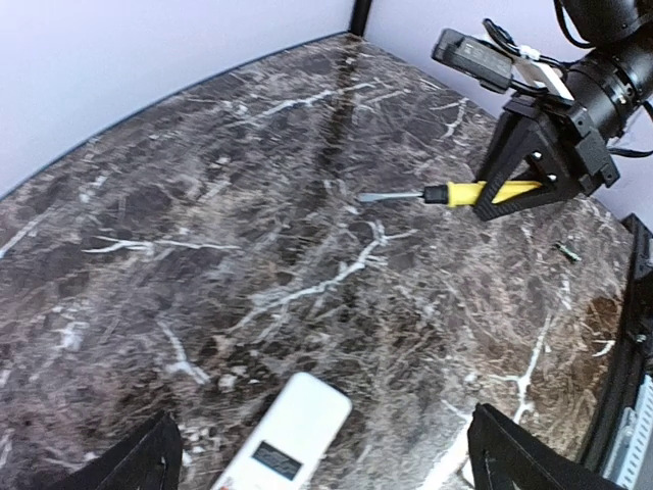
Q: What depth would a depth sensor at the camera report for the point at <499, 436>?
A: 73 millimetres
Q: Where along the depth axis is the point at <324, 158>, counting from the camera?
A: 427 millimetres
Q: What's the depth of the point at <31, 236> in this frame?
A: 309 millimetres
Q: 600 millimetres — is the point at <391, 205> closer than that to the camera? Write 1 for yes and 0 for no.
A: 1
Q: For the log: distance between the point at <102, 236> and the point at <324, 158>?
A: 277 millimetres
